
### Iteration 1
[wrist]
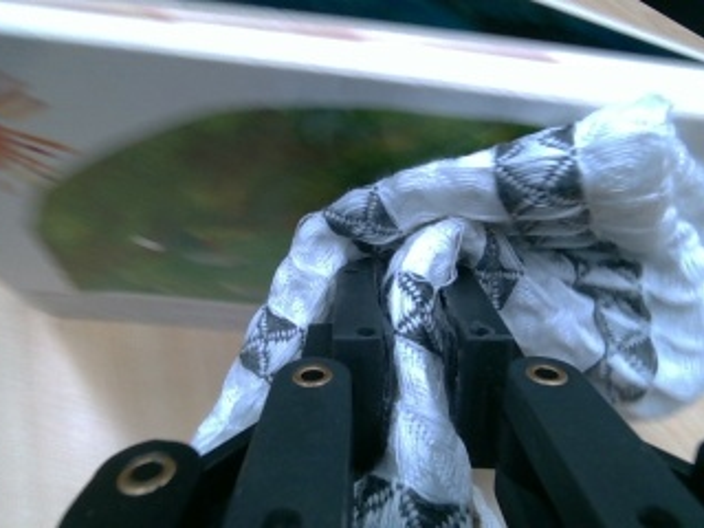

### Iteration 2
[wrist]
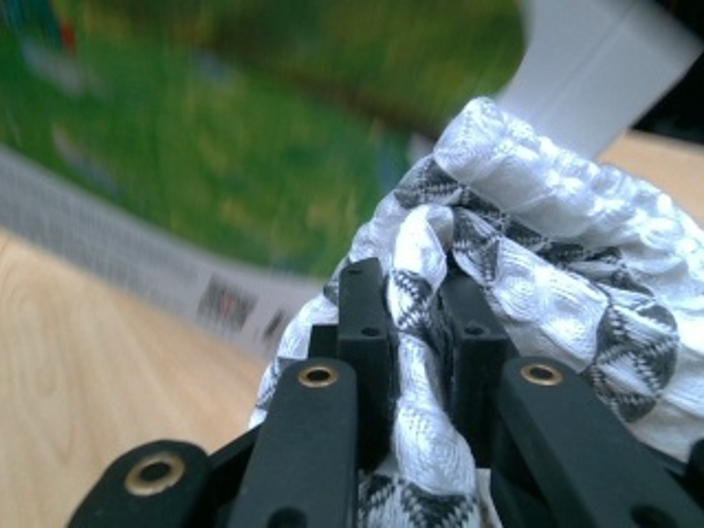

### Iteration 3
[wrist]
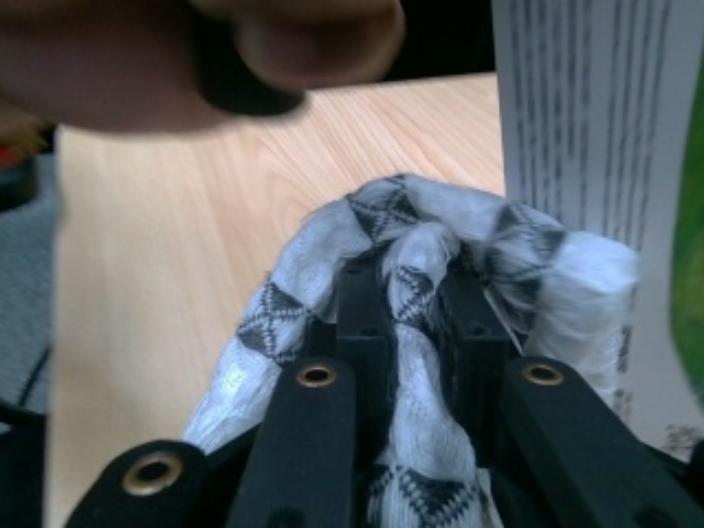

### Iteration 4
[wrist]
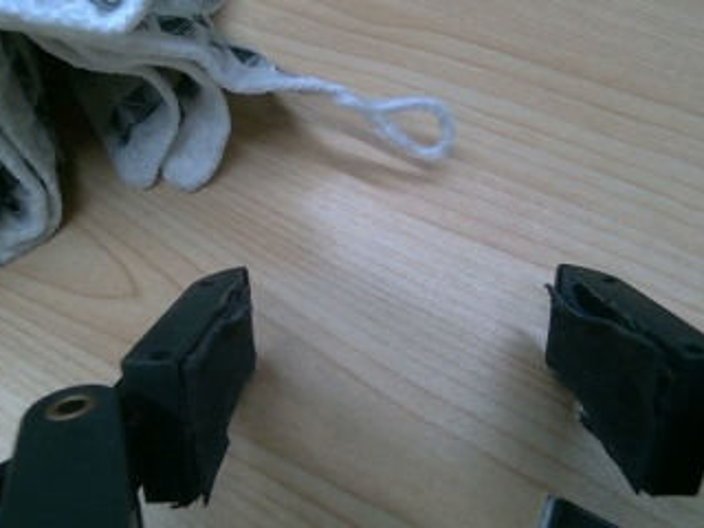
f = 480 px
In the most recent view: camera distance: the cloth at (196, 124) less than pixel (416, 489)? no
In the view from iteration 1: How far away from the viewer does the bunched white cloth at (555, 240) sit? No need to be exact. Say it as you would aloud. ten centimetres
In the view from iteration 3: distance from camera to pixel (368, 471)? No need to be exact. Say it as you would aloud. seven centimetres
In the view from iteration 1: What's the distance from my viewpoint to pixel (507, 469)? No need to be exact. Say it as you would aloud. seven centimetres
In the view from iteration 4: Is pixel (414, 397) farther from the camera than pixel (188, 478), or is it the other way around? pixel (414, 397)
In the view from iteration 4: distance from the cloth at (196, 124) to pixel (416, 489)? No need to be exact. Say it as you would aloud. ten centimetres
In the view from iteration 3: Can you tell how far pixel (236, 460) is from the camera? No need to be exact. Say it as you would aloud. seven centimetres
